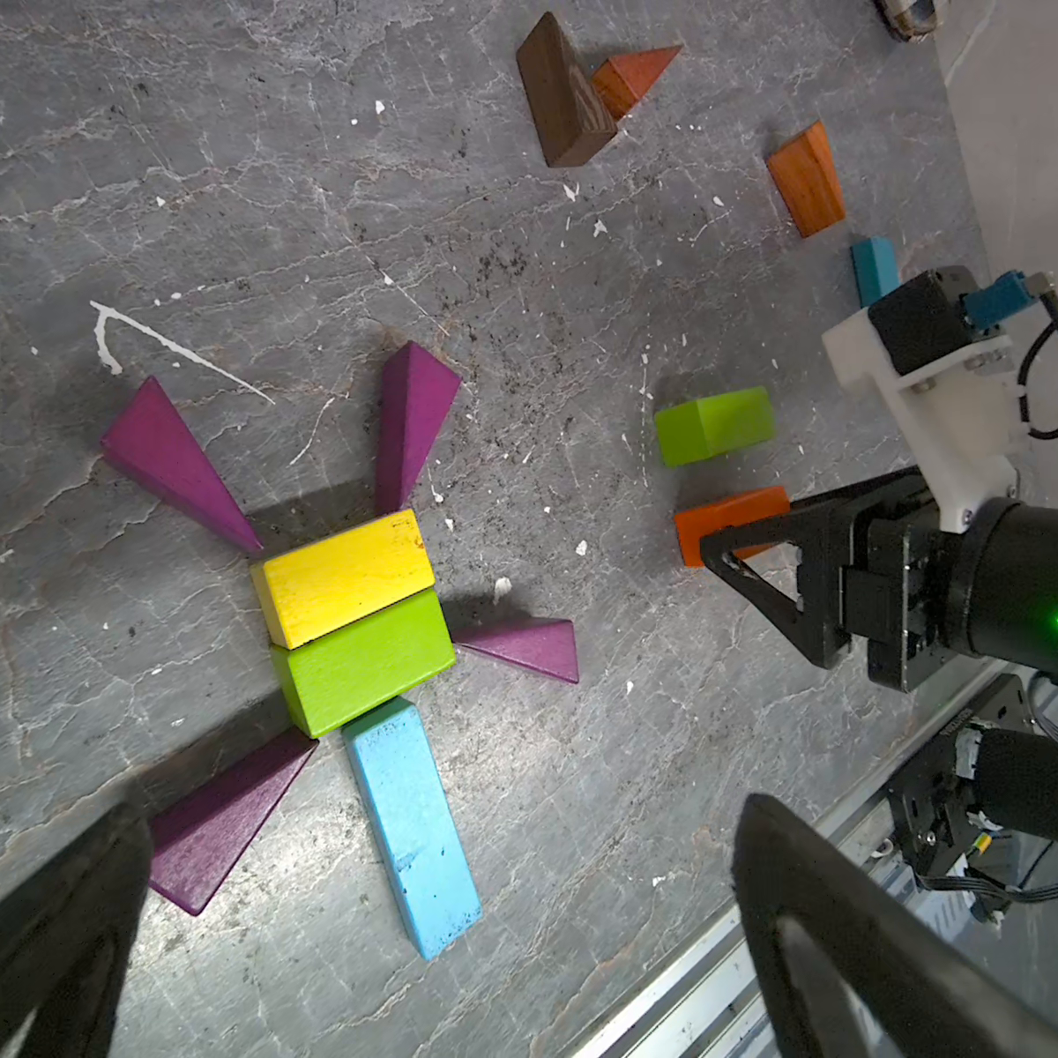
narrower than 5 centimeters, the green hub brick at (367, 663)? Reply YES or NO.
YES
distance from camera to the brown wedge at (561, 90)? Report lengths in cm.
29.7 centimeters
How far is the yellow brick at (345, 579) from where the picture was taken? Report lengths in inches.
8.3 inches
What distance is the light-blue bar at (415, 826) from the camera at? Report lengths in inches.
9.0 inches
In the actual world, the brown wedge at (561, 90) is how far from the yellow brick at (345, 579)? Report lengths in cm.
25.4 centimeters
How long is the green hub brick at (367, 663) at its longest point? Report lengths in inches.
2.4 inches
